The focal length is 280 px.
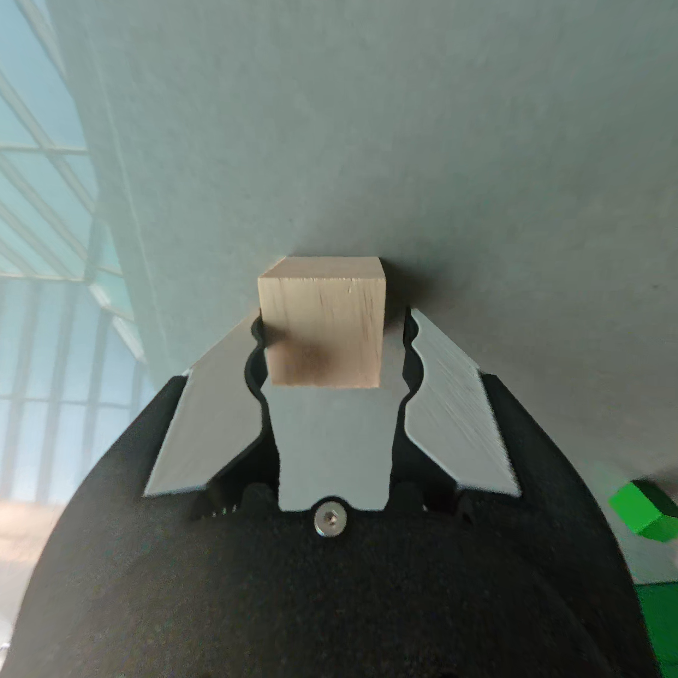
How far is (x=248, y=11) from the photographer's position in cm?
11.5

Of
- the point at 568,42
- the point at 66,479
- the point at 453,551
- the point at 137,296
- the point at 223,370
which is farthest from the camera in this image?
the point at 66,479

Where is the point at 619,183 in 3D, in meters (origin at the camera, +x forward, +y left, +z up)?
(0.132, -0.130, 0.072)

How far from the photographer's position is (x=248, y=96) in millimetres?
127

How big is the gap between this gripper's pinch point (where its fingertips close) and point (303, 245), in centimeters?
4.1

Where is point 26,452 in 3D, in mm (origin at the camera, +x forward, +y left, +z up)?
(237, 261, -95)

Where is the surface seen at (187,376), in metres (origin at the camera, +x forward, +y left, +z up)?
(0.090, 0.048, -0.012)

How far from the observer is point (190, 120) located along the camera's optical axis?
0.432ft

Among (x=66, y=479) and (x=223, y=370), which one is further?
(x=66, y=479)

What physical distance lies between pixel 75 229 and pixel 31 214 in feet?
0.075

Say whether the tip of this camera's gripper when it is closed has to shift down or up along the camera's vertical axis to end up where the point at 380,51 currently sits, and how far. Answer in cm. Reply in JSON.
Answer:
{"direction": "up", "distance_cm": 10.4}

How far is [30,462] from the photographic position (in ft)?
0.796

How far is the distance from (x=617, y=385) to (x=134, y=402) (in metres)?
0.325

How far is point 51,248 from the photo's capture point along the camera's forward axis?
0.161 metres

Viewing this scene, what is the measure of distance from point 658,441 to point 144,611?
289mm

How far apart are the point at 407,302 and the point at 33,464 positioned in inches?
13.24

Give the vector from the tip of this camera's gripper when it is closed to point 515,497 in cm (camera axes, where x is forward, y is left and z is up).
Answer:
(-9.3, -3.7, -4.8)

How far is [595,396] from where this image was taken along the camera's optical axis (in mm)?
182

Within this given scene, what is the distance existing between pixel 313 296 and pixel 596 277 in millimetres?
152

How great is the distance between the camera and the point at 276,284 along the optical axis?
11.3 cm

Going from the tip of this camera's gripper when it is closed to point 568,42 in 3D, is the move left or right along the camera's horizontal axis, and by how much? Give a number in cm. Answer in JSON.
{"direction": "right", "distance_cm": 9.1}

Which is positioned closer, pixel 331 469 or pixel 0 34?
pixel 0 34

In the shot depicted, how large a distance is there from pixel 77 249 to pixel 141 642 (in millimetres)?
195

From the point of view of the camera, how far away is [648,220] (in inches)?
5.41

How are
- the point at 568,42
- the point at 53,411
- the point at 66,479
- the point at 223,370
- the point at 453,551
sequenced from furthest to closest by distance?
1. the point at 66,479
2. the point at 53,411
3. the point at 568,42
4. the point at 223,370
5. the point at 453,551

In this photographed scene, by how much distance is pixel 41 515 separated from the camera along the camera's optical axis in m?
0.275

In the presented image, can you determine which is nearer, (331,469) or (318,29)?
(318,29)
